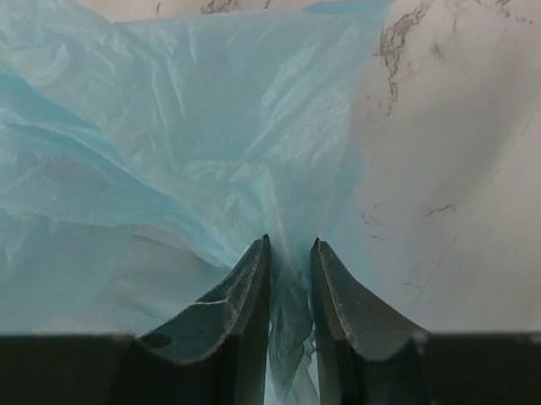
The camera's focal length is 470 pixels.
- Does the spot at pixel 460,132 sit beyond the 10 centimetres mark from the camera? Yes or no?
- yes
- Seen from the camera, which is farther off, the spot at pixel 397,377 or the spot at pixel 397,93?
- the spot at pixel 397,93
- What's the z-distance of the spot at pixel 363,270 from the camera? Roughly is fine.
- roughly 22 centimetres
- What's the distance to the spot at pixel 464,184 from the camera position? Roughly is fine.
- roughly 20 centimetres
- Are the camera and the spot at pixel 516,134 separated by more than 13 centimetres? Yes or no?
- yes
- From the camera's point of view, is the spot at pixel 419,261 more than 30 centimetres away? Yes or no?
- no
- In the actual world, the spot at pixel 516,134 is how far from the spot at pixel 363,270? Roughly is fine.
- roughly 9 centimetres
